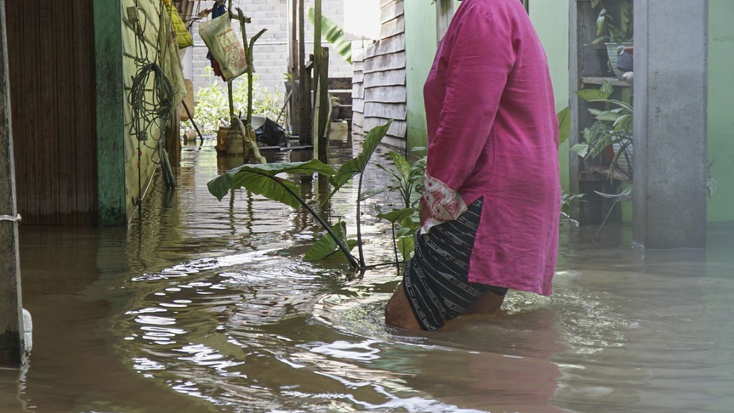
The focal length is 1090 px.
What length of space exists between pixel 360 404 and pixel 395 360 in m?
0.47

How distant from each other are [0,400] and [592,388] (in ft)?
5.34

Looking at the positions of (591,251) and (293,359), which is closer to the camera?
(293,359)

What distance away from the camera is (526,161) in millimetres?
3606

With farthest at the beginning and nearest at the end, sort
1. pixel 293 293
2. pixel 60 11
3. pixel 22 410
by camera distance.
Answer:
pixel 60 11 > pixel 293 293 > pixel 22 410

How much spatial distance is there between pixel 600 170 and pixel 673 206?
1051mm

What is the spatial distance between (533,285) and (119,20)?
410 cm

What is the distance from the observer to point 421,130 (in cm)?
1359

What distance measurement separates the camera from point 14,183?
334cm

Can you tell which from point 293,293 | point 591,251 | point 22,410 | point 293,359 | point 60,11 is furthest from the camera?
point 60,11

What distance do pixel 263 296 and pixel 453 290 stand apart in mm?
1150

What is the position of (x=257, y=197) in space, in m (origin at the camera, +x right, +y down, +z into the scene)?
(-0.93, -0.08, 9.17)

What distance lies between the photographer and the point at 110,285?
15.8ft

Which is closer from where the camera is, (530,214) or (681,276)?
(530,214)

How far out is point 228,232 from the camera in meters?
6.75

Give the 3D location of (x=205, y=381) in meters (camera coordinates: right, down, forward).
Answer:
(-0.46, 0.50, 3.14)

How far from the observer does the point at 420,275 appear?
12.2ft

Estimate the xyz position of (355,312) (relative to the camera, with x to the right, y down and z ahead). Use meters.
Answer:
(-0.04, 0.40, 4.15)

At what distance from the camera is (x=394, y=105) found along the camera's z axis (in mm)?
15921

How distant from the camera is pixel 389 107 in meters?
16.4

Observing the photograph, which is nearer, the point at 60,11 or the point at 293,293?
the point at 293,293

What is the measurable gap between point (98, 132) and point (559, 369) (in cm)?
443

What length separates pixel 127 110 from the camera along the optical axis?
311 inches
